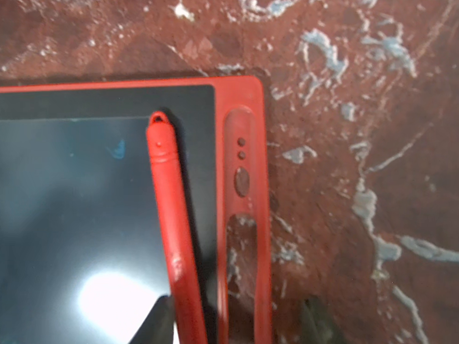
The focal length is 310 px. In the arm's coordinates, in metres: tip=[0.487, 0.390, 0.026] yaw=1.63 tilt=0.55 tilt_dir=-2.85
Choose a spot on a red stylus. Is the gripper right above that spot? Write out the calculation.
Red stylus: pixel (160, 131)
Going straight down, the gripper lands at: (238, 305)
Offset right in the image ≈ -0.024 m
Offset up in the image ≈ 0.052 m
Image right, in the arm's axes = (cos(yaw), sin(yaw)) = (cos(1.63), sin(1.63)) = (-0.059, 0.998)
Image up, in the arm's axes = (-sin(yaw), cos(yaw)) = (-0.998, -0.059)
Move = offset right × image right + offset up × image up = -0.024 × (-0.059, 0.998) + 0.052 × (-0.998, -0.059) = (-0.050, -0.027) m
New position = tip + move = (0.487, 0.390) + (-0.050, -0.027) = (0.437, 0.363) m
Length of the move = √((-0.050)² + (-0.027)²) = 0.057 m
Lined up (within 0.02 m)? 0.057 ≥ 0.02, so no
